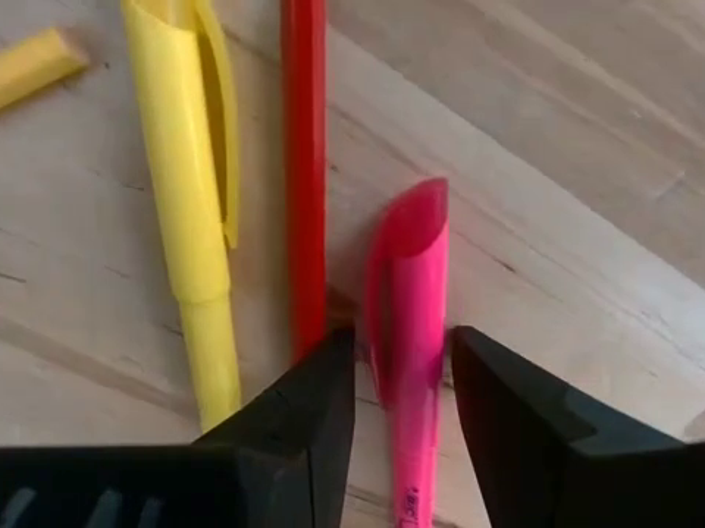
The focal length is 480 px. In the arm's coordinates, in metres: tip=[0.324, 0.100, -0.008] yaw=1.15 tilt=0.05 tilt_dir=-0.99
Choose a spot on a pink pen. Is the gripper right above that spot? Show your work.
Pink pen: pixel (406, 285)
Where the gripper would land: (409, 345)
Error right in the image: about -0.002 m
Error up in the image: about 0.020 m
Image right, in the arm's axes = (cos(yaw), sin(yaw)) = (cos(1.15), sin(1.15)) = (0.408, 0.913)
Image up, in the arm's axes = (-sin(yaw), cos(yaw)) = (-0.913, 0.408)
Move = error right * image right + error up * image up = -0.002 * (0.408, 0.913) + 0.020 * (-0.913, 0.408) = (-0.019, 0.006) m
New position = tip + move = (0.324, 0.100) + (-0.019, 0.006) = (0.305, 0.106) m
Length of the move = sqrt((-0.019)^2 + 0.006^2) = 0.01992 m
Lined up (within 0.02 m)? 0.01992 < 0.02, so yes
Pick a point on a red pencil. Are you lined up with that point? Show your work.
Red pencil: pixel (307, 159)
Where the gripper would land: (409, 345)
Error right in the image: about -0.021 m
Error up in the image: about 0.043 m
Image right, in the arm's axes = (cos(yaw), sin(yaw)) = (cos(1.15), sin(1.15)) = (0.408, 0.913)
Image up, in the arm's axes = (-sin(yaw), cos(yaw)) = (-0.913, 0.408)
Move = error right * image right + error up * image up = -0.021 * (0.408, 0.913) + 0.043 * (-0.913, 0.408) = (-0.048, -0.002) m
New position = tip + move = (0.324, 0.100) + (-0.048, -0.002) = (0.276, 0.098) m
Length of the move = sqrt((-0.048)^2 + (-0.002)^2) = 0.048 m
Lined up (within 0.02 m)? 0.048 >= 0.02, so no
